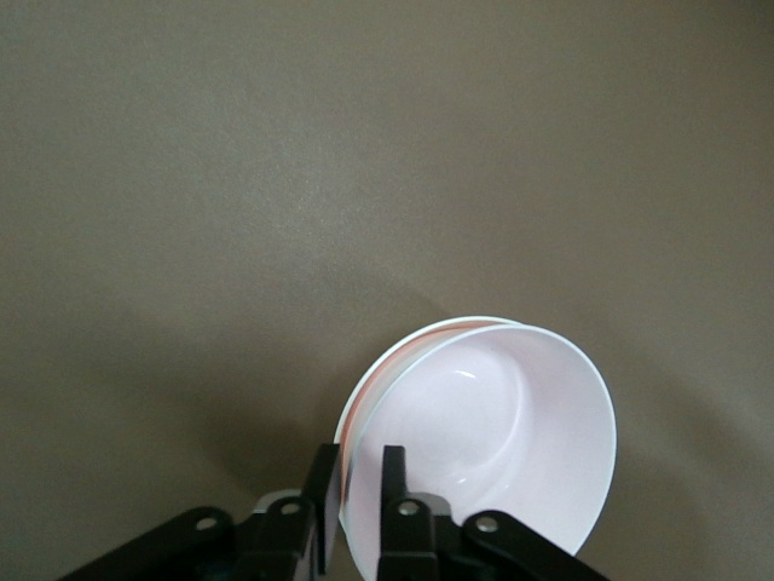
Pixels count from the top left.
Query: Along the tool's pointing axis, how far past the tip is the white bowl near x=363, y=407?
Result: 13 mm forward.
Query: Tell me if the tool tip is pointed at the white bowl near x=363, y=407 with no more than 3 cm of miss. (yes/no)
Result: yes
